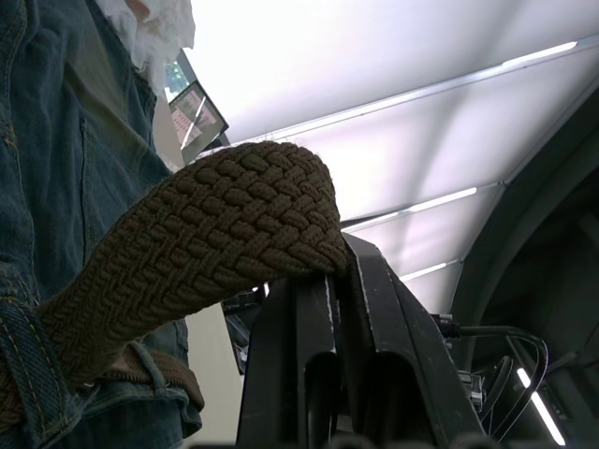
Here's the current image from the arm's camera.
**Question:** What is the true 3D distance from pixel column 176, row 157 to the dark brown braided belt at column 206, row 235, in centimeters?
**Answer:** around 60.8 cm

**Question:** Could you estimate how far pixel column 176, row 157 is from the camera, in centimeters?
**Answer:** around 63.8 cm

**Question:** If you stretched a string from pixel column 375, row 292 straight to pixel column 37, row 425, how long would it be, in centimeters?
**Answer:** around 11.2 cm

**Question:** The dark brown braided belt at column 206, row 235 — depth, in centimeters?
**Answer:** around 7.4 cm

**Question:** How far away does pixel column 37, row 425 sit from the point where this was shot, in centimeters?
**Answer:** around 11.0 cm

**Question:** In this picture, how far from the camera is pixel column 37, row 187, in centimeters?
**Answer:** around 22.6 cm

